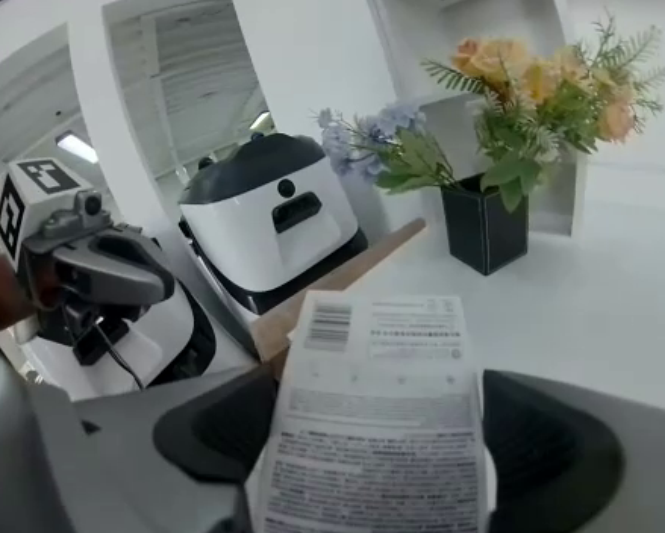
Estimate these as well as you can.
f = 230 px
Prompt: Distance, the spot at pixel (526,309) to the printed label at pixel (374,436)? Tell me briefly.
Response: Estimated: 24.3 cm.

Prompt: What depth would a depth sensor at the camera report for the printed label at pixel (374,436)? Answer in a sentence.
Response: The printed label at pixel (374,436) sits about 6.8 cm away.

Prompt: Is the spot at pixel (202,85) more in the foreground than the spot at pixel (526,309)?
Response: No

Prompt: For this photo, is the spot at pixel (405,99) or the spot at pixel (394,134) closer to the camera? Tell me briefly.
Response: Closer: the spot at pixel (394,134)

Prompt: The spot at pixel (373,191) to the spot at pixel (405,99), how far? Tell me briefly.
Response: approx 54.8 cm

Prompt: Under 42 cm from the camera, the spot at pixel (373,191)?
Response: No

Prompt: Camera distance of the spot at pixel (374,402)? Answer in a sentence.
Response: It's 7.6 cm away.

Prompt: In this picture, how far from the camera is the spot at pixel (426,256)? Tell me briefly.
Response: Roughly 37.4 cm.

